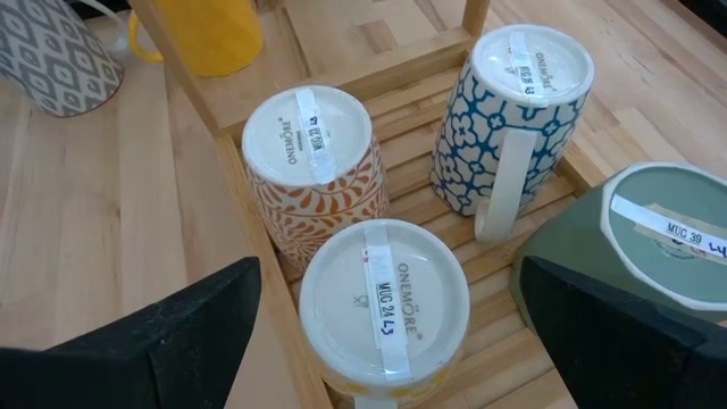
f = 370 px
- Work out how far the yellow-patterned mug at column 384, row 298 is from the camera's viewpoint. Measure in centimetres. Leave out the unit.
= 13.8
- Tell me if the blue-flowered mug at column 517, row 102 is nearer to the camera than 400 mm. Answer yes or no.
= Yes.
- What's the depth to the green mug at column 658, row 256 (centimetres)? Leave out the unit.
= 15.3
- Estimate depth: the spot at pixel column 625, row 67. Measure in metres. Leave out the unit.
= 0.336
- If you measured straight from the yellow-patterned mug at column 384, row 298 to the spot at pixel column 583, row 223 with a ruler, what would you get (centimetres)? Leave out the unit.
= 10.4
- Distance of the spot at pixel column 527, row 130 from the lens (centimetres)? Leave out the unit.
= 19.2
